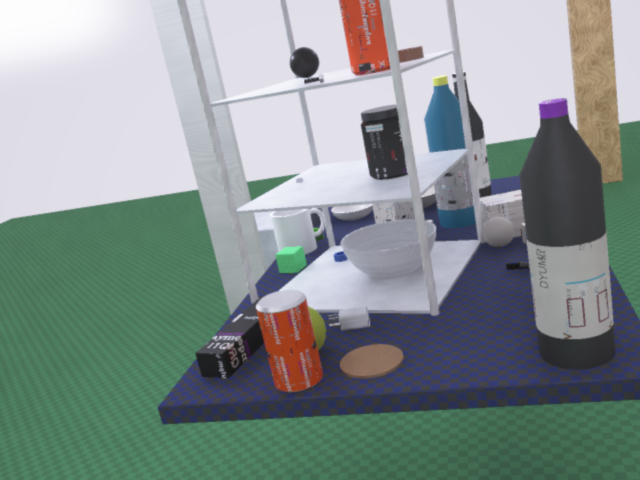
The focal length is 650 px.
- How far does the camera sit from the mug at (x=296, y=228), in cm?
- It's roughly 139.3 centimetres from the lens.
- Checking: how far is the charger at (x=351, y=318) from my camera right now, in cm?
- That's 98.9 centimetres.
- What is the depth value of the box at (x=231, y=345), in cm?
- Its depth is about 93.7 centimetres.
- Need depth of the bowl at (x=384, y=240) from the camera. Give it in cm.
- 125.3 centimetres, roughly.
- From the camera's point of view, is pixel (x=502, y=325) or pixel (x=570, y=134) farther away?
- The more distant is pixel (x=502, y=325).
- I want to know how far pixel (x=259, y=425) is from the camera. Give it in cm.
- I'd estimate 197.3 centimetres.
